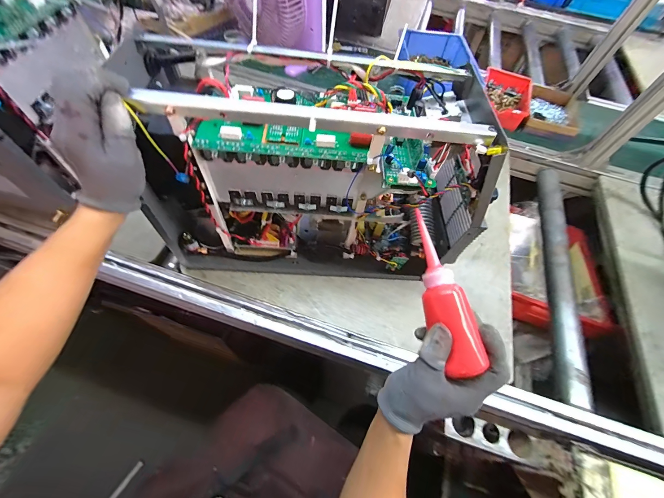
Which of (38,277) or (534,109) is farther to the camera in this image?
(534,109)

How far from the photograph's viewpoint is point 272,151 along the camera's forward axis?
0.335m

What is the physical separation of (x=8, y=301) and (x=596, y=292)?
1.062 m

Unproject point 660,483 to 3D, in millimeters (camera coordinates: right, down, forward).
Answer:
(429, 306, 375)

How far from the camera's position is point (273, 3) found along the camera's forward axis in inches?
28.10

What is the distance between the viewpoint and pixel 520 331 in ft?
2.401

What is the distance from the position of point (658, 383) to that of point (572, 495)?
0.256m

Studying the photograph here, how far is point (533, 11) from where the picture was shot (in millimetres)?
1260

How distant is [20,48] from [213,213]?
0.376 metres

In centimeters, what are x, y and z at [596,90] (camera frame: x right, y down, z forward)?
(117.3, -70.2, 126.9)

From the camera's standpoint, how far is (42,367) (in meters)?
0.290

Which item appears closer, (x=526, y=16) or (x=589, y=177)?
(x=589, y=177)

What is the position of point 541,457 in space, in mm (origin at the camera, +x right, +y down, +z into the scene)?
(326, 325, 446)

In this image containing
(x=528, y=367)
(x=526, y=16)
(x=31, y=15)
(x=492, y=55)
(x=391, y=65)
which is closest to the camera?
(x=391, y=65)

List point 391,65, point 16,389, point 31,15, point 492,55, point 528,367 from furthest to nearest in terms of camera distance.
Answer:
point 492,55
point 528,367
point 31,15
point 391,65
point 16,389

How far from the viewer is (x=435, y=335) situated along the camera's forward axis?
0.874ft

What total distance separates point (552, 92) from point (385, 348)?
0.963m

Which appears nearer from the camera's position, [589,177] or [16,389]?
[16,389]

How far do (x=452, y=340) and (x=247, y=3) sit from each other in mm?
957

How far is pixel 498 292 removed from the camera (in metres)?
0.540

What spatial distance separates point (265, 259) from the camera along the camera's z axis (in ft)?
1.768

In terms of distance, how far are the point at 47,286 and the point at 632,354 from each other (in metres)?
0.895

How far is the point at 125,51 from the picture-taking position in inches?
12.89
